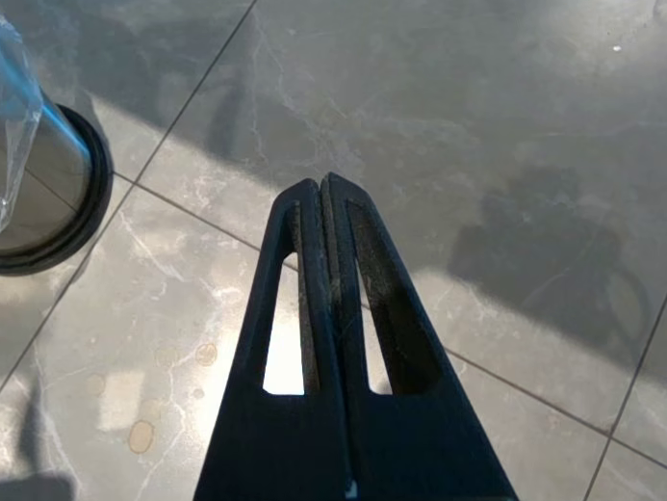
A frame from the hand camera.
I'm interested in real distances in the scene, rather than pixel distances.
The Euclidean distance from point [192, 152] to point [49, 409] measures 13.5 inches.
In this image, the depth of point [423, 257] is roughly 28.2 inches.
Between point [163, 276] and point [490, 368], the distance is 14.9 inches.
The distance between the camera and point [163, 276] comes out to 28.0 inches.
